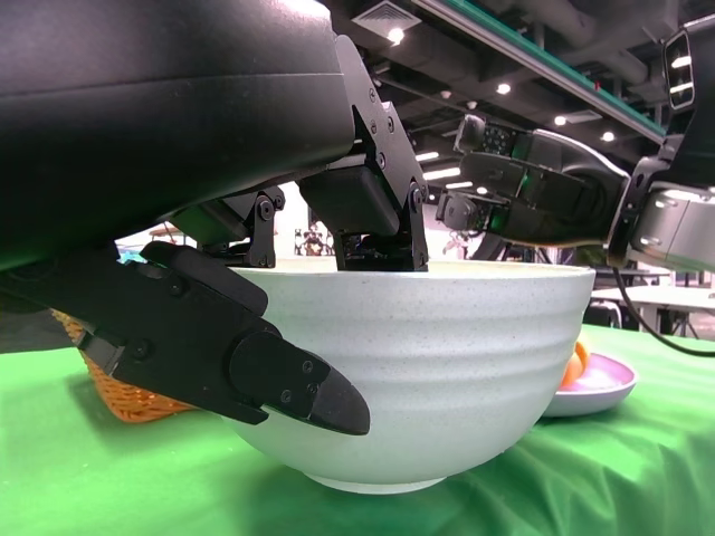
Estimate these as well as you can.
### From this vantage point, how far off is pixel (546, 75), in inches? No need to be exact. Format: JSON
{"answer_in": 191}

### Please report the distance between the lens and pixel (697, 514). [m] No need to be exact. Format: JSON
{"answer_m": 0.27}

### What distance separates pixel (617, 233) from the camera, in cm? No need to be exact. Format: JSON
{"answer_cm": 28}

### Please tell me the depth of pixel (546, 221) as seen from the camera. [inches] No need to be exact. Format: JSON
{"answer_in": 12}

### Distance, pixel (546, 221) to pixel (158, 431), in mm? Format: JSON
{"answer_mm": 306}

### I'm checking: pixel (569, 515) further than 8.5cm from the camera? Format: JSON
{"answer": true}

